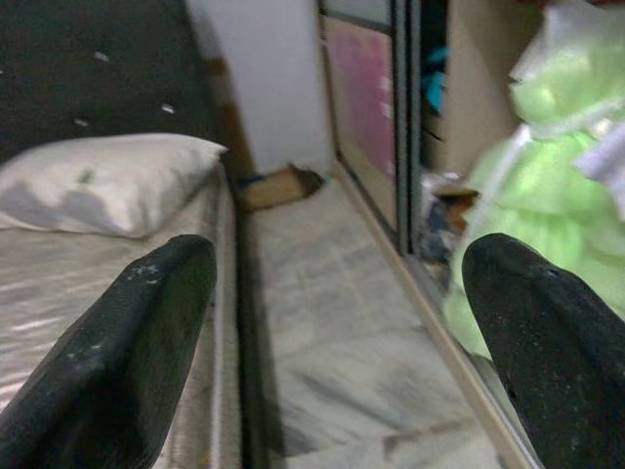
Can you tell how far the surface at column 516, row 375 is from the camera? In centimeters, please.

7.9

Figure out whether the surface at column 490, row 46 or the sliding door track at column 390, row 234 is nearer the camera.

surface at column 490, row 46

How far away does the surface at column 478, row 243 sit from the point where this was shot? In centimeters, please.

9.7

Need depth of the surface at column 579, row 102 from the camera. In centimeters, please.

58.2

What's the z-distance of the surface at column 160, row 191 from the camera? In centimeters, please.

90.1

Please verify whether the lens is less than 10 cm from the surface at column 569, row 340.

yes

